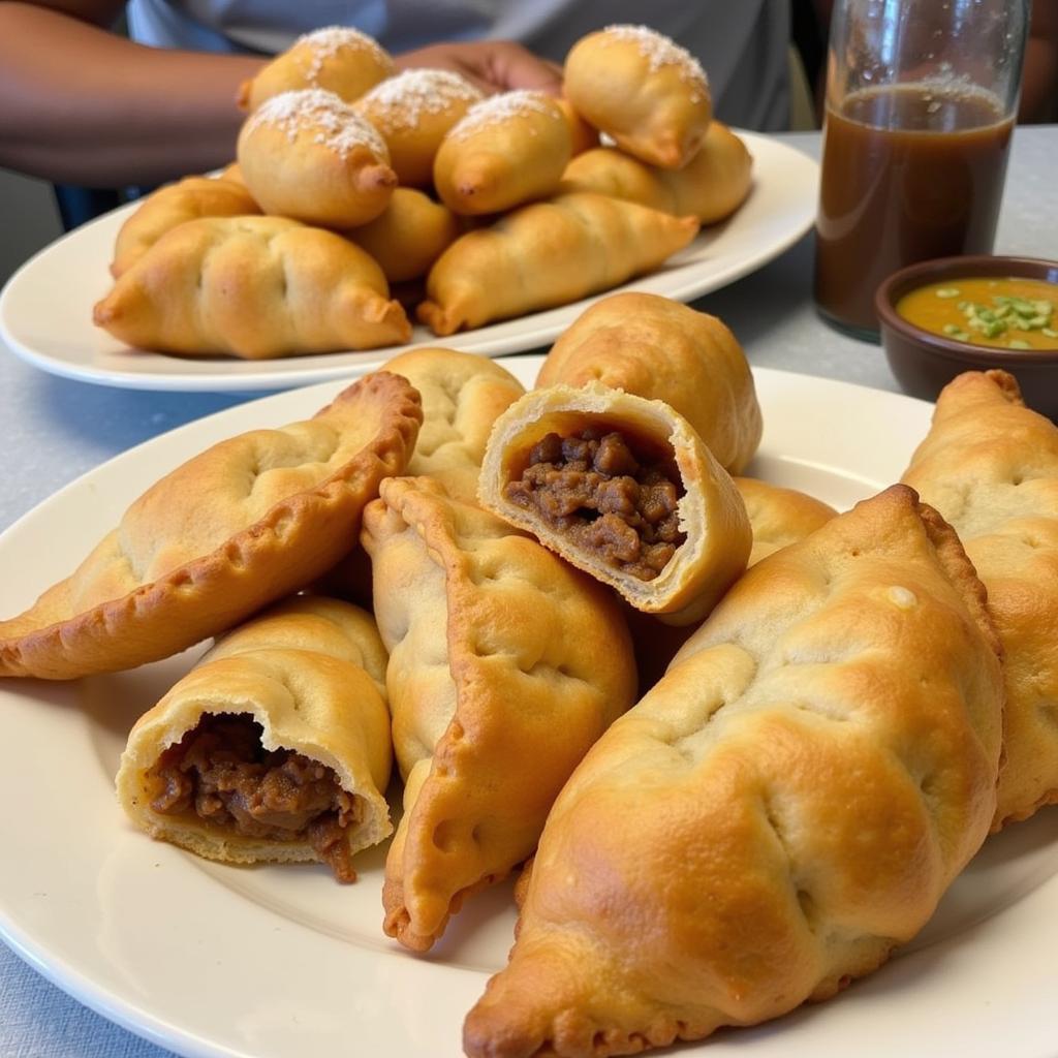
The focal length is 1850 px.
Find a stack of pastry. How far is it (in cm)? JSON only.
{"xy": [423, 200], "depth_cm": 67.3}
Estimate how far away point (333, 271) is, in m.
0.622
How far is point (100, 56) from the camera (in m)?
0.872
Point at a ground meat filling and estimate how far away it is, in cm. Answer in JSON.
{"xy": [255, 789], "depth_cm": 44.5}
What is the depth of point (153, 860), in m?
0.439
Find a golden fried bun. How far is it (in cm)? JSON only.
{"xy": [252, 293], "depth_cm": 61.9}
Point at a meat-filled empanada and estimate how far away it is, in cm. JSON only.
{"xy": [480, 691], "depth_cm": 42.7}
